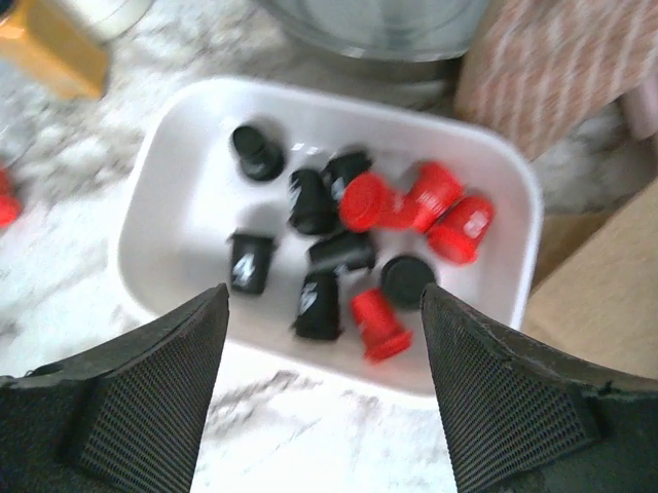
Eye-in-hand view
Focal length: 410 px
The real-world width of the black coffee capsule located at (319, 312) is close to 3 cm.
The depth of the black coffee capsule located at (319, 312) is 26 cm.
